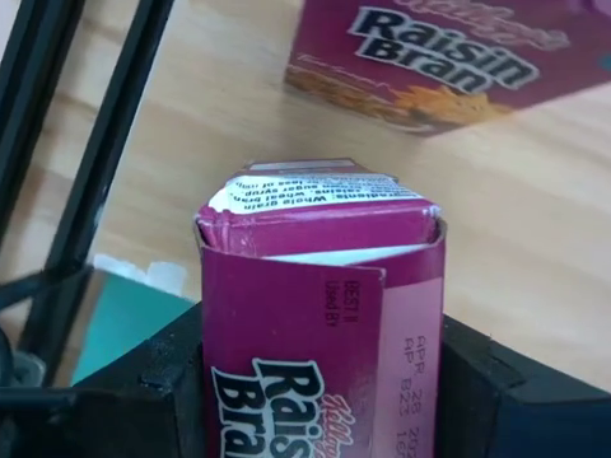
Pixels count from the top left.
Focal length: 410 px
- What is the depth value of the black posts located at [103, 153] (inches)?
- 8.4 inches
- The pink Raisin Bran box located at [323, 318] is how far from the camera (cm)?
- 6.3 centimeters
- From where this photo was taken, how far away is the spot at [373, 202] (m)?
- 0.067 meters
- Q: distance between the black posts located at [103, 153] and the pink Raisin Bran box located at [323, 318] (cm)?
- 19.5 centimeters
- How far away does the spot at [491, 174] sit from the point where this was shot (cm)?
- 21.1 centimeters
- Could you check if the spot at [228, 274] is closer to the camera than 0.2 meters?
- yes
